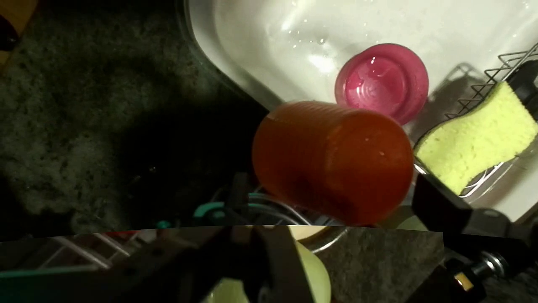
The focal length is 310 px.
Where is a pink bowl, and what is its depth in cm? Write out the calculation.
Position in the image: (383, 82)
Endpoints: (343, 65), (427, 94)
Apparent size = √((427 - 343)² + (94 - 65)²) = 89 px
True size ≈ 12.7 cm
Distance from the camera = focal length · true size / apparent size = 310 · 12.7 / 89 = 44.2 cm
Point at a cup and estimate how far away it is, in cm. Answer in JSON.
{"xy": [336, 160], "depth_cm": 14.2}
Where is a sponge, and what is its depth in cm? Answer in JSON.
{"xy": [479, 135], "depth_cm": 32.8}
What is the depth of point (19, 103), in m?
0.29
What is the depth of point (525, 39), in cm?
45.3
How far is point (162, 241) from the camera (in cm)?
9.9
